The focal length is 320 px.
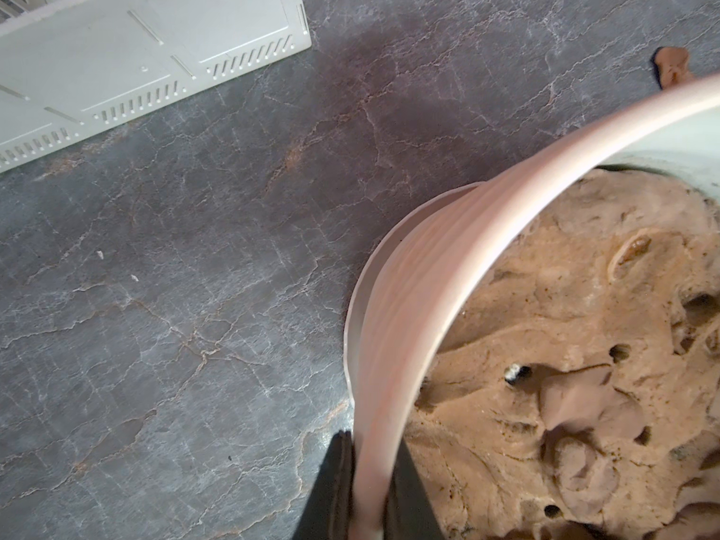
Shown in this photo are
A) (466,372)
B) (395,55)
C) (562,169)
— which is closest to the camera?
(562,169)

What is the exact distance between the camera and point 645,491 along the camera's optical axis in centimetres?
11.8

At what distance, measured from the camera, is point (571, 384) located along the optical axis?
11.5 centimetres

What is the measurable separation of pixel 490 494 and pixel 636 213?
4.15 inches

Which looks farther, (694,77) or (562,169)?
(694,77)

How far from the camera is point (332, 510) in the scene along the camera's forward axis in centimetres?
6.6

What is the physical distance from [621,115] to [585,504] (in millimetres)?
125

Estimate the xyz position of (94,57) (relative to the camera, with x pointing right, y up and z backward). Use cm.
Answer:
(-14.2, 10.6, -17.3)

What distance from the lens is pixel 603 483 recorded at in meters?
0.115

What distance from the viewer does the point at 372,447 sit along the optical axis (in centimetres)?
7.1

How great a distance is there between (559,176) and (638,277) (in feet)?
0.255

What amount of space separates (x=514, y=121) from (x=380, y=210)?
11.7cm

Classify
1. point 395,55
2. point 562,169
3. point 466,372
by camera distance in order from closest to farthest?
point 562,169
point 466,372
point 395,55

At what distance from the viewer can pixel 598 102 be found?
23.2cm

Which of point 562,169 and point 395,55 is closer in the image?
point 562,169

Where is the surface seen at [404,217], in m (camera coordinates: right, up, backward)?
(0.033, 0.037, -0.236)

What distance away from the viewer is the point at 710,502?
119 millimetres

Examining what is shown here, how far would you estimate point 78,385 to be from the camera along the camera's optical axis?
24.3cm

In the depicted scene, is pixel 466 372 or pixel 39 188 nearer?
pixel 466 372

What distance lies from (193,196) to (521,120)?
0.247 meters

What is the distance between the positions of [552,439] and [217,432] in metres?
0.228

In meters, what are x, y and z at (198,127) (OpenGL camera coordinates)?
(-0.117, 0.097, -0.233)

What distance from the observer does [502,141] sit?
23.4cm
